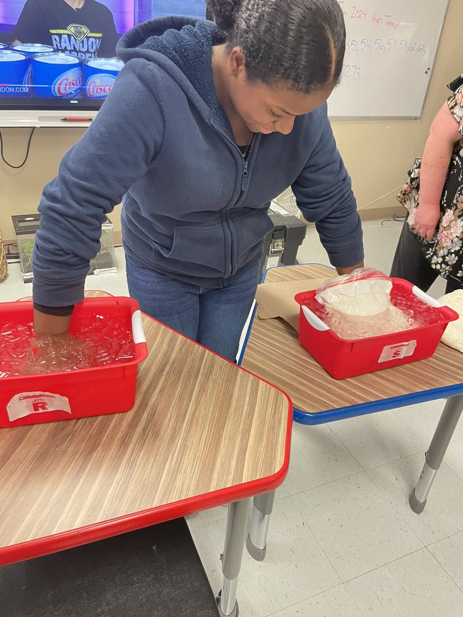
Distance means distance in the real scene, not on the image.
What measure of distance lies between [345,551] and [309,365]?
0.71 m

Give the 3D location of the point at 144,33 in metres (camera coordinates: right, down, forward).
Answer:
(-0.16, -0.51, 0.82)

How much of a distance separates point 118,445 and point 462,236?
1233 mm

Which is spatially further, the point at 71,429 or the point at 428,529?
the point at 428,529

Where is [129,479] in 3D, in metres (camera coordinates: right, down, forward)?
(-0.16, 0.26, 0.68)

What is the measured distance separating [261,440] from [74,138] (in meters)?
2.49

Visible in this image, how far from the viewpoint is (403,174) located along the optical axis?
376cm

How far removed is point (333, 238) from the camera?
1.14 metres

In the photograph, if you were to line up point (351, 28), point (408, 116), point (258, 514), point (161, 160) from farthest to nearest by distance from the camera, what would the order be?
point (408, 116) → point (351, 28) → point (258, 514) → point (161, 160)

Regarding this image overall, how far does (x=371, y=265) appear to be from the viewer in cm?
314

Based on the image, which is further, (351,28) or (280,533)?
(351,28)

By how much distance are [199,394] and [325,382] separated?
0.96ft

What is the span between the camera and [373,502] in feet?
4.92

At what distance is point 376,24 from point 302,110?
289cm

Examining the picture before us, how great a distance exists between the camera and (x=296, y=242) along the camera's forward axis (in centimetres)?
262

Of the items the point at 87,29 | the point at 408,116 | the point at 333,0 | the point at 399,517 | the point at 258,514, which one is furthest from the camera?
the point at 408,116

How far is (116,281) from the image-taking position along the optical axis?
2686 mm

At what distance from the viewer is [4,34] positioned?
83.4 inches

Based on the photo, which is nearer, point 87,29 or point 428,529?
point 428,529

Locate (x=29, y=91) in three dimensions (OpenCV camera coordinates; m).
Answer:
(-1.05, -1.13, 2.31)

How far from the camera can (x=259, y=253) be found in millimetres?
1166

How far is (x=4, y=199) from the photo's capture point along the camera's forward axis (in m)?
2.66

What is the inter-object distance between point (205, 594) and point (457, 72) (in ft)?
12.9
